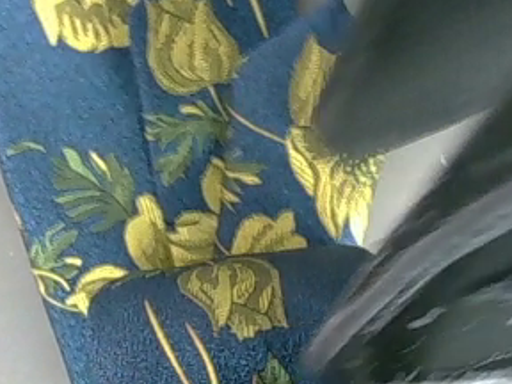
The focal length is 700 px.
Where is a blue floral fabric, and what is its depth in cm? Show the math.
Position in the image: (192, 219)
Opposite edges: (30, 254), (339, 163)
Span in the image = sqrt((339 - 30)^2 + (254 - 163)^2) = 322 px
Physical span ≈ 6.7 cm
Depth = focal length * physical span / span in the image = 700 * 6.7 / 322 = 14.6 cm
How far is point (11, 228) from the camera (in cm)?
15.4
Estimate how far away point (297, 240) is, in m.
0.142
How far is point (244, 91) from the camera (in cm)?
13.8
